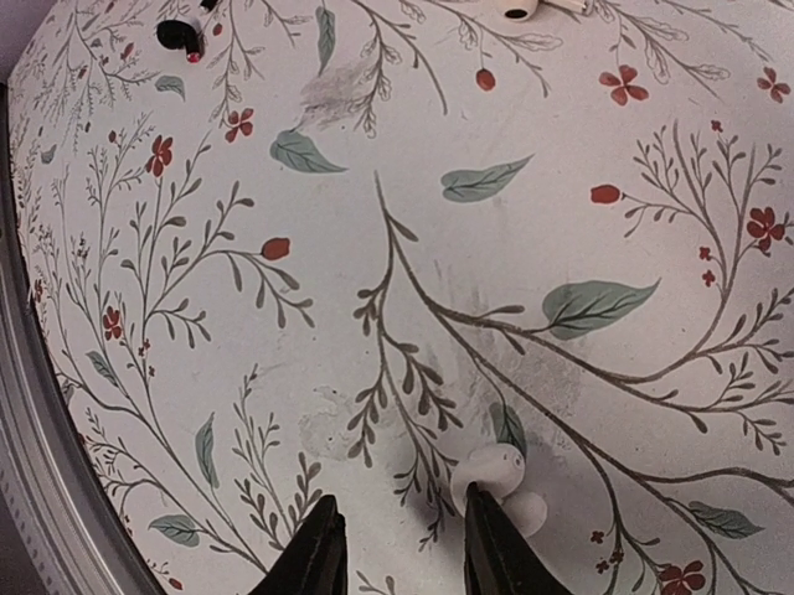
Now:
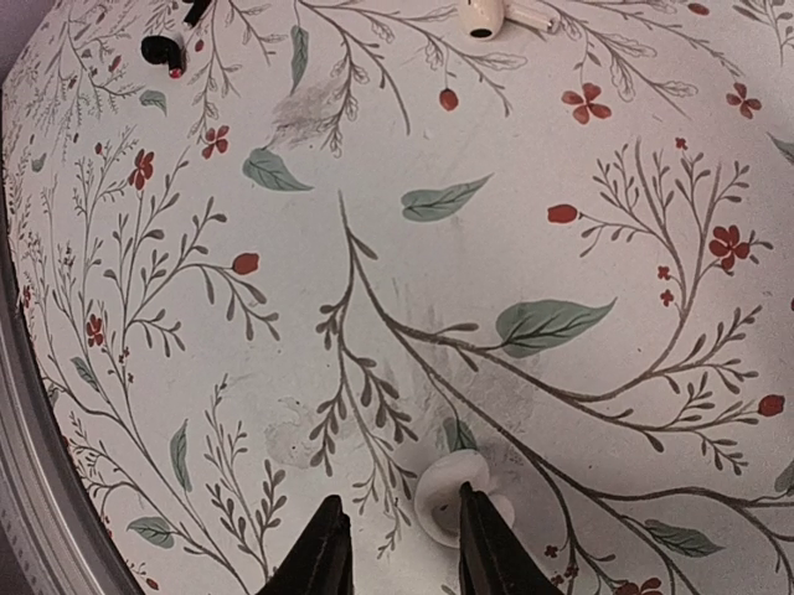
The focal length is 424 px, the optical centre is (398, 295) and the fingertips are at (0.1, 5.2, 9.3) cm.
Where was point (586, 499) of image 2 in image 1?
[633, 482]
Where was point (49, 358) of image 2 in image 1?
[63, 354]
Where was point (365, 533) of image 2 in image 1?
[406, 525]
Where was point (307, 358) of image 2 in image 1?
[344, 345]
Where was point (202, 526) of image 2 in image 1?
[230, 523]
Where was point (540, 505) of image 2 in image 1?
[587, 490]
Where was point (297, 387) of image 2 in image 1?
[333, 375]
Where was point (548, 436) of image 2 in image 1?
[596, 419]
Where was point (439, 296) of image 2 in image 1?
[484, 278]
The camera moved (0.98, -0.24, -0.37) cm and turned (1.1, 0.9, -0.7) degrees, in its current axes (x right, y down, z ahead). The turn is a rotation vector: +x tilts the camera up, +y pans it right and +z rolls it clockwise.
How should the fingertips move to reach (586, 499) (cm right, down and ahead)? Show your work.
In image 1: (633, 482)
Lens distortion: too large to triangulate
Depth by eye: about 9.7 cm
Right of the camera: about 5.0 cm
Down from the camera: about 5.5 cm
Offset = (right, down, depth) - fingertips = (5.0, 5.5, 9.7) - (0.1, 5.2, 9.3) = (4.9, 0.3, 0.4) cm
Between the fingers? maybe
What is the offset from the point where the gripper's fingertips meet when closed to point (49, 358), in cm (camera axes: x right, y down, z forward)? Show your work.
In image 1: (63, 354)
Lens distortion: too large to triangulate
Depth by eye: about 17.4 cm
Right of the camera: about -19.0 cm
Down from the camera: about 3.5 cm
Offset = (right, down, depth) - fingertips = (-19.0, 3.5, 17.4) - (0.1, 5.2, 9.3) = (-19.1, -1.7, 8.1) cm
Between the fingers? no
